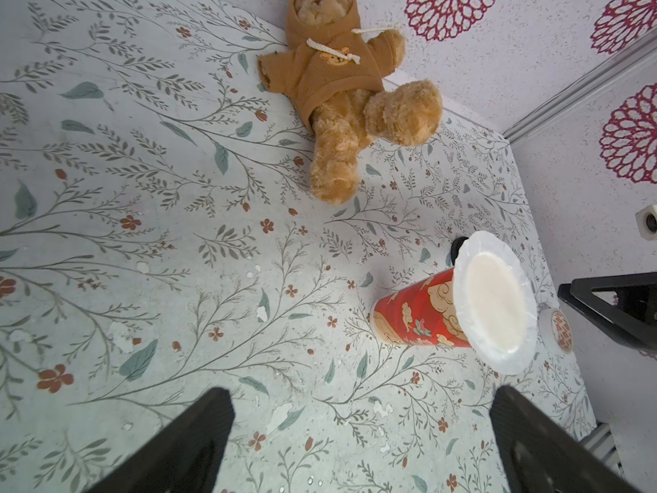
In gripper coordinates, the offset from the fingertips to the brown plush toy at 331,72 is 5 centimeters to the left, 11 centimeters up and 35 centimeters forward.
